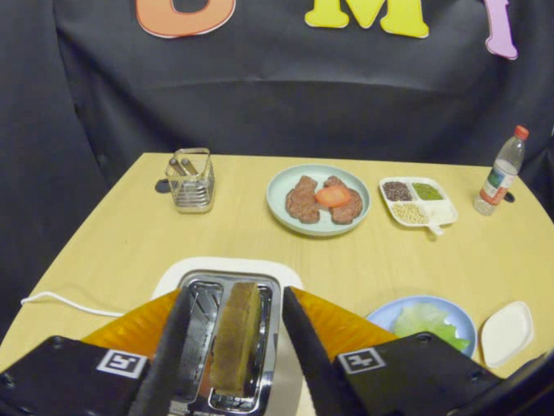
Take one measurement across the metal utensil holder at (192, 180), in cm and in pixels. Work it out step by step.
Real size ~ 8.2 cm
Opposite edges: (168, 182), (214, 179)
Size in pixels = sqrt((214 - 168)**2 + (182 - 179)**2) = 46 px
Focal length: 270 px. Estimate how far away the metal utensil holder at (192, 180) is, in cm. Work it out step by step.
Depth = focal length * real size / size in pixels = 270 * 8.2 / 46 = 48.1 cm
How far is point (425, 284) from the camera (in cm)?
30.2
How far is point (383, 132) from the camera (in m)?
0.693
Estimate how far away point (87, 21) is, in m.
0.559
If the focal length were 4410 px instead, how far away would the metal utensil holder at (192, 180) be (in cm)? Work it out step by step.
Depth = focal length * real size / size in pixels = 4410 * 8.2 / 46 = 786.1 cm
